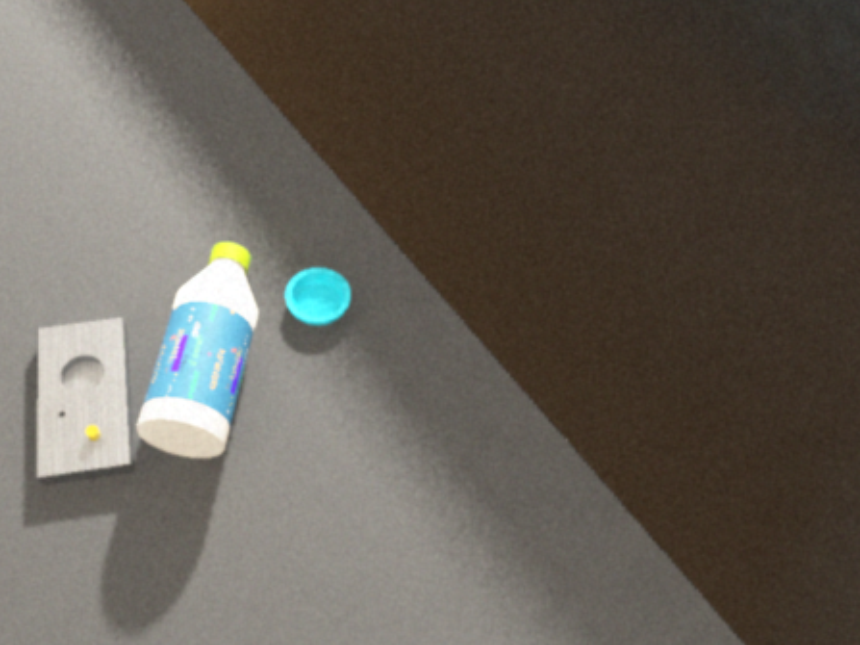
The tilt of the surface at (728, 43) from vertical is 0 degrees.
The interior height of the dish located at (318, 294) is 1.1cm.
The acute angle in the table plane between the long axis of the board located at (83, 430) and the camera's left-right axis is 78 degrees.
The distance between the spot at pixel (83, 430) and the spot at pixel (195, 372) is 9.8cm.
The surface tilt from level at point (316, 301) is 0 degrees.
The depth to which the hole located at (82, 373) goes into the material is 0.9cm.
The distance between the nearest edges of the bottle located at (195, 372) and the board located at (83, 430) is 1.2cm.
